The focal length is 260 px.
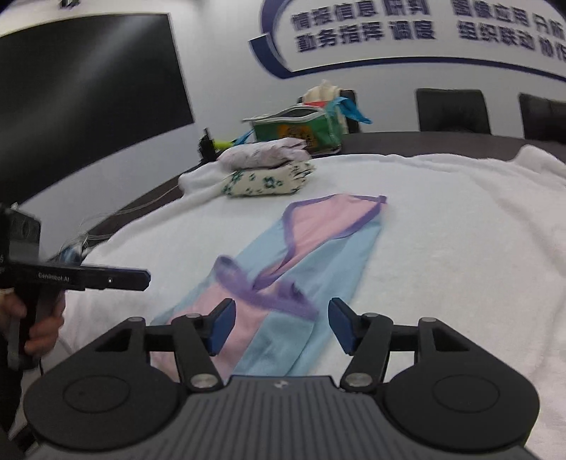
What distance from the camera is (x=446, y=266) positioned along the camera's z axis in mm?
248

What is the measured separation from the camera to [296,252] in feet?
1.086

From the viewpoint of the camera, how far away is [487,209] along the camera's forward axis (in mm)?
317

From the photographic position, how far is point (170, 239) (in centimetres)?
46.8

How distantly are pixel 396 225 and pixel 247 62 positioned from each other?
117.02 inches

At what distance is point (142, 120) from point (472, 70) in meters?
3.105

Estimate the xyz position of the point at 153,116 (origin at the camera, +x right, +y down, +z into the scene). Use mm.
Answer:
(-1204, -1156, 2078)

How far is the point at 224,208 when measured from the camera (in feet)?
1.773

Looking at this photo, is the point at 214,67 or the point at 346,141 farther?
the point at 214,67

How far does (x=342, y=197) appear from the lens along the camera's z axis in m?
0.451

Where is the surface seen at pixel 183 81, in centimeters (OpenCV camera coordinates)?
(-104.0, -167.5, 230.6)

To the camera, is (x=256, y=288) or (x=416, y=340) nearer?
(x=416, y=340)

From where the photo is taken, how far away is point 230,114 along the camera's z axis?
290.3cm

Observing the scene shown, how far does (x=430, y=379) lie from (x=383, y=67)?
2.726 meters

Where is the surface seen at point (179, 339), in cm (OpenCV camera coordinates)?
(-3.2, 3.1, 7.5)

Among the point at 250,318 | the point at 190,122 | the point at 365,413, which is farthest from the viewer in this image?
the point at 190,122

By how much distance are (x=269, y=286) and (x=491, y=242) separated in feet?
0.908

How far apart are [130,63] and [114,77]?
237 millimetres

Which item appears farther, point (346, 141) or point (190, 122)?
point (190, 122)

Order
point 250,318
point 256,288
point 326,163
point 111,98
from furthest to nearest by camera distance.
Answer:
point 111,98, point 326,163, point 256,288, point 250,318

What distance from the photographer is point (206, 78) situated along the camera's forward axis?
254.9cm

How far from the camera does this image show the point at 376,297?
24.2cm

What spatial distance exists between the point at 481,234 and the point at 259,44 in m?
2.986
